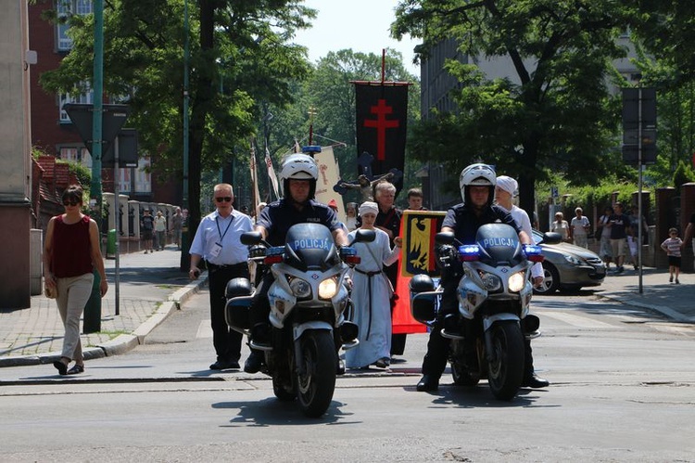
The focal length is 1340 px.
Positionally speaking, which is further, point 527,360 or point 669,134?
point 669,134

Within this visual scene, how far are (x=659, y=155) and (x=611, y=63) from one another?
16.9 meters

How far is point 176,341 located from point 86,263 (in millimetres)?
4187

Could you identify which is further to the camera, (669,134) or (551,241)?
(669,134)

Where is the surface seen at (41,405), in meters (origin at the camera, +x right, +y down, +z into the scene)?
(-2.20, 1.25, 9.59)

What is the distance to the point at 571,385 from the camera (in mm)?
10609

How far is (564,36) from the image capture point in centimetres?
3994

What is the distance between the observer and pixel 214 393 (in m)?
10.3

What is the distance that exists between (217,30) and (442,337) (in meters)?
28.5

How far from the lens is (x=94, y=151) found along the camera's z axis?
1745 cm

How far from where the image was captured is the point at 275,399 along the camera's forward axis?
980 centimetres

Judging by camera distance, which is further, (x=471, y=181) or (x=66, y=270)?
(x=66, y=270)

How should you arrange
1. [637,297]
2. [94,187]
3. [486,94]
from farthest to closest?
[486,94] → [637,297] → [94,187]

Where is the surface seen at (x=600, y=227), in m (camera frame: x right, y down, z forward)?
(6.71, -0.10, 35.56)

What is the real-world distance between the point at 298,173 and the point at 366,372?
313 centimetres

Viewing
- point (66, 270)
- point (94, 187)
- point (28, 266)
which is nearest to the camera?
point (66, 270)

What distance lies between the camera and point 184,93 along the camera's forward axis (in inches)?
1411

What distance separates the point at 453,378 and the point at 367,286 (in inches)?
87.7

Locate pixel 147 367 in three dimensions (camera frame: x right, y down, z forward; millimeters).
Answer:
(-1923, 1312, 12891)

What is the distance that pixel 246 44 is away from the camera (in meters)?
37.8

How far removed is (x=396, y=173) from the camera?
65.4ft

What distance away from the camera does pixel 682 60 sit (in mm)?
27797

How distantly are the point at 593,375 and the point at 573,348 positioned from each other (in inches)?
113
